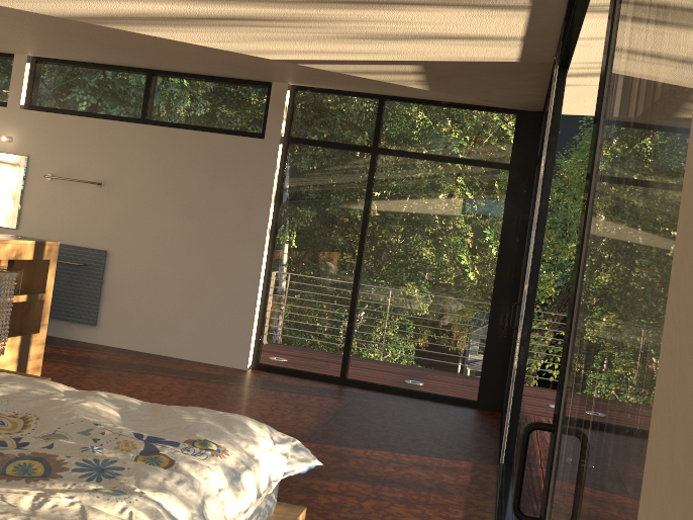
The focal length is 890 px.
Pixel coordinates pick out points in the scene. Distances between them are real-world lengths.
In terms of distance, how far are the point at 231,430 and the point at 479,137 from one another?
4999 millimetres

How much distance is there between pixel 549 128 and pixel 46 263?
3.16 meters

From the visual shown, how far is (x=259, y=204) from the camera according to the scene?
764 cm

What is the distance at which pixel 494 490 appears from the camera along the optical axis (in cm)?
493

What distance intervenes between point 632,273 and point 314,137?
693cm

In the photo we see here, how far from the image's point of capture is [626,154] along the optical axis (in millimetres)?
1018

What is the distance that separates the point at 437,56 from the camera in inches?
207

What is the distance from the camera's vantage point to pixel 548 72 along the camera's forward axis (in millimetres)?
5760

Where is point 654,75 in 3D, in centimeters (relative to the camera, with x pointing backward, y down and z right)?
(-88, -18, 30)

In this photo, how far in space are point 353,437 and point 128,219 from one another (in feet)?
10.7

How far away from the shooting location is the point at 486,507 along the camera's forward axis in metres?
4.57

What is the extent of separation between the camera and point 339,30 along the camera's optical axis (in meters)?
4.62

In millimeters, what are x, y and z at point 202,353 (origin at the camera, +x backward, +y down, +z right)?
(-7735, 804, -1244)

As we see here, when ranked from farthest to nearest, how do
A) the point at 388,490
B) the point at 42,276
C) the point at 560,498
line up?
the point at 42,276 > the point at 388,490 > the point at 560,498

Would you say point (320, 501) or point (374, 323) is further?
point (374, 323)

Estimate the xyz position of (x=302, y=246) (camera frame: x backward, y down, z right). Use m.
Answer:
(-7.68, -0.12, -0.38)

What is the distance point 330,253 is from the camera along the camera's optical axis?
7.64m

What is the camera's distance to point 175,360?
7.63m

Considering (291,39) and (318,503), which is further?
(291,39)

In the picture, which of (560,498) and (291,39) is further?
(291,39)

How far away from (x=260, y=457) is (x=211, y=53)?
10.4 feet

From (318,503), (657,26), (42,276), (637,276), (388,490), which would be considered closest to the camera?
(637,276)

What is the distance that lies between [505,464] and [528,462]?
0.80ft
